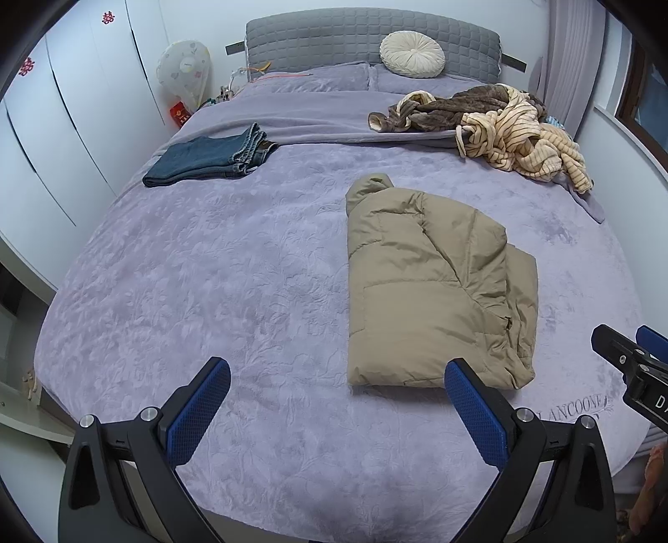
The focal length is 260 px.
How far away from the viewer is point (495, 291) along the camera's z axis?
1.012 feet

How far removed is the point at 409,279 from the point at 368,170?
0.399 metres

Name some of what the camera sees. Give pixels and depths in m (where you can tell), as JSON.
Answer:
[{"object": "round white cushion", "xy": [411, 61]}, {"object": "tan puffer jacket", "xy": [430, 288], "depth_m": 0.312}, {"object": "purple bed", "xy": [209, 293], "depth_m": 0.441}]

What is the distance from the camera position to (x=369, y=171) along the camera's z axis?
60.4 centimetres

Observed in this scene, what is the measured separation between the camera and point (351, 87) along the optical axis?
1.014m

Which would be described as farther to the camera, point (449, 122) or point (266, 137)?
point (266, 137)

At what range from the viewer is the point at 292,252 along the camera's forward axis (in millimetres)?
470

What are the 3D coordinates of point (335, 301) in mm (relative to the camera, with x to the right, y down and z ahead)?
(-1, 25, 426)

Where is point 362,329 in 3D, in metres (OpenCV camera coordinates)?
(0.032, 0.054, 0.319)

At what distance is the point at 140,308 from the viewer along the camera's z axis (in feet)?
1.398

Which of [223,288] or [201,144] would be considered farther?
[201,144]

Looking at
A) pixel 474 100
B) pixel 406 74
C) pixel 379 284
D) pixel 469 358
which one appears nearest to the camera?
pixel 469 358

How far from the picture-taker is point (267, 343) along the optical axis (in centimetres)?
38.9

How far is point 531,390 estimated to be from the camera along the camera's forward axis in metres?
0.301

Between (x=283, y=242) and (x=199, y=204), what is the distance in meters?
0.284

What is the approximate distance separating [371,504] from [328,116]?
1.033 meters

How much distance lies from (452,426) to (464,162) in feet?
2.298

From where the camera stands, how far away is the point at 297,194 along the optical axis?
56.1 cm
